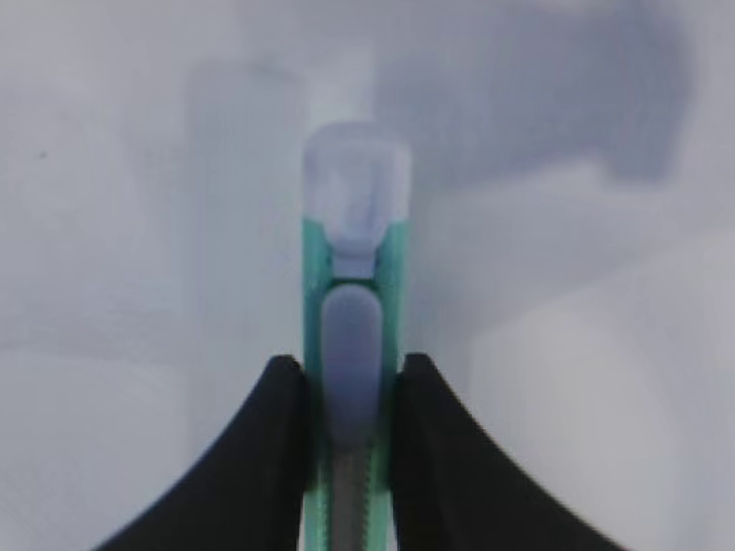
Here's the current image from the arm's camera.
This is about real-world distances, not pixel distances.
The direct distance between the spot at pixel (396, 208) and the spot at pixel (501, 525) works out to 4.2 centimeters.
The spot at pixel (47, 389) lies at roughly 14.4 centimeters from the camera.
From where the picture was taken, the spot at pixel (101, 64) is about 10.5 centimeters away.
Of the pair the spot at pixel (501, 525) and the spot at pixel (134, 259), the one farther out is the spot at pixel (134, 259).
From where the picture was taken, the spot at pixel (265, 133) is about 11.2 centimeters away.
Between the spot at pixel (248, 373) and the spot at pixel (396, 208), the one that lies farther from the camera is the spot at pixel (248, 373).
